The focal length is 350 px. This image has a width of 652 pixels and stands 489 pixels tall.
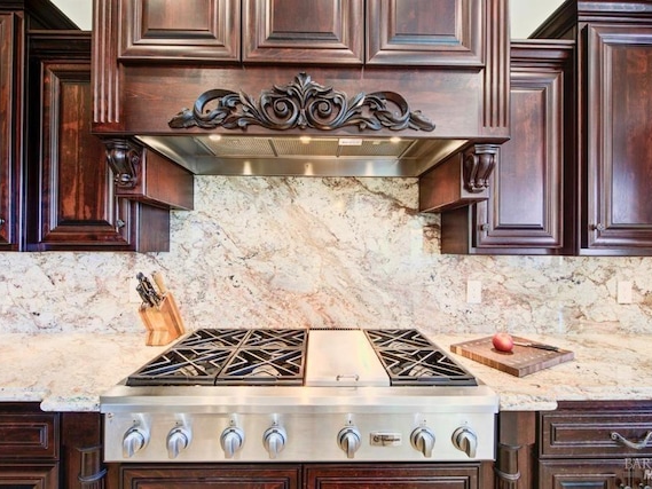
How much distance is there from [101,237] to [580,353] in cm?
217

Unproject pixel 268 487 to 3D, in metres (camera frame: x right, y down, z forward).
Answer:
(-0.19, 0.79, 1.13)

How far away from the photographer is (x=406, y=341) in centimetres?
167

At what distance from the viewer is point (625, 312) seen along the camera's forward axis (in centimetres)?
194

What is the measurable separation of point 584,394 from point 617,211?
844 millimetres

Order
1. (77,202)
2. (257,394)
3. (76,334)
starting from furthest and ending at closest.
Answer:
1. (76,334)
2. (77,202)
3. (257,394)

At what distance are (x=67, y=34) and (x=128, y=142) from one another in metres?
0.59

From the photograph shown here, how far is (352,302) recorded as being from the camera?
6.34 ft

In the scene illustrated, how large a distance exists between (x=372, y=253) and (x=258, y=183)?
0.73 metres

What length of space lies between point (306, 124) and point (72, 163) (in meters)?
1.04

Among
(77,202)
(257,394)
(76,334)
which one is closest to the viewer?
(257,394)

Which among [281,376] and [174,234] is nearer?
[281,376]

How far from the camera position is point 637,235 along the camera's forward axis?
5.15ft

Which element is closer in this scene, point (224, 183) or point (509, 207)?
point (509, 207)

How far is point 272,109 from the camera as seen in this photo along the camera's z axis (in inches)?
50.1

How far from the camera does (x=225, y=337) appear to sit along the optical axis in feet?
5.54

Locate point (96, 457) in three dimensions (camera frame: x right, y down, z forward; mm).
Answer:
(-740, 687, 1114)

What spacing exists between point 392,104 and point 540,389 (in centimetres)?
111

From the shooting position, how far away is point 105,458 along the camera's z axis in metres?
1.11

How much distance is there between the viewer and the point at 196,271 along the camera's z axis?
1.88m

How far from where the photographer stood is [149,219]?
5.38 feet

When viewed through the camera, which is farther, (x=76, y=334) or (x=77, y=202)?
(x=76, y=334)

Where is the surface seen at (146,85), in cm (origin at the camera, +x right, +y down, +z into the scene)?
(-66, -58, 127)
